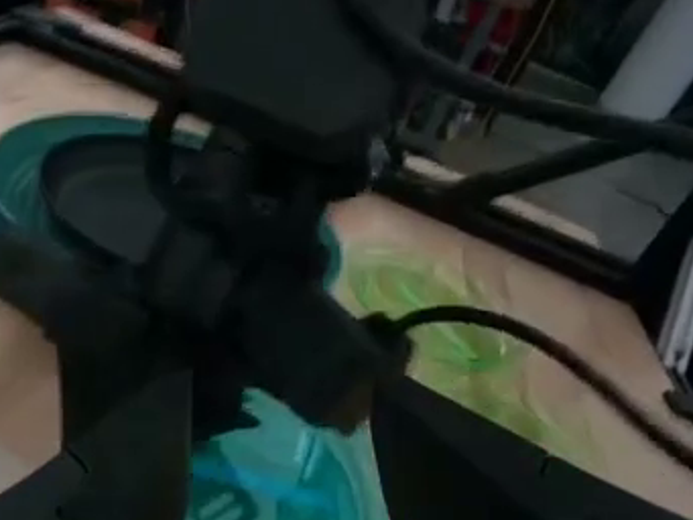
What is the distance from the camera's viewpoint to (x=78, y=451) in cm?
6.9

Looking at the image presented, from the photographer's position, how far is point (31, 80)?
0.62m

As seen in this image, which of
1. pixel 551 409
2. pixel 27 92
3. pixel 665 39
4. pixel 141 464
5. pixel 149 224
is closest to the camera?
pixel 141 464

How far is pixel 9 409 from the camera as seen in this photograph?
11.40 inches

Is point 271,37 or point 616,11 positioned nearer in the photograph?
point 271,37

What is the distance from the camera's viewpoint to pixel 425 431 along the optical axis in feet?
0.28

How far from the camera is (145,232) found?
0.43 metres

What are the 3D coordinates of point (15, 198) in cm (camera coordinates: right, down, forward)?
(-20.1, -3.8, 37.4)

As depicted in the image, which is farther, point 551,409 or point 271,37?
point 551,409

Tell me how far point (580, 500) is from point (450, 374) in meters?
0.43

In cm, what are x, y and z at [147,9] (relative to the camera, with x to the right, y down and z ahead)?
(-82.4, -104.0, 266.7)

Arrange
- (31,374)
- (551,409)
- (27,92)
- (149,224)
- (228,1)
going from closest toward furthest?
(228,1) → (31,374) → (149,224) → (551,409) → (27,92)

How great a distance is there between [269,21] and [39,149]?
0.32 metres

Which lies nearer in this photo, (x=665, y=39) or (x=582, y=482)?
(x=582, y=482)

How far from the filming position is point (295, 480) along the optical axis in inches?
13.22

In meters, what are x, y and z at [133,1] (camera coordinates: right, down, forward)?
(-0.860, -1.048, 2.593)

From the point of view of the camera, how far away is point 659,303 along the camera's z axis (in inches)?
28.68

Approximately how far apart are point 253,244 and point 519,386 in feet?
1.13

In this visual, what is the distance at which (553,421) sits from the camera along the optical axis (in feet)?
1.63

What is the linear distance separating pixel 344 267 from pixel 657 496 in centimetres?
27.4

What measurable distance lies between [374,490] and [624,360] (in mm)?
368

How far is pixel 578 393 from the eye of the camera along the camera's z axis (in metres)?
0.55

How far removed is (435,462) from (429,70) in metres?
0.12
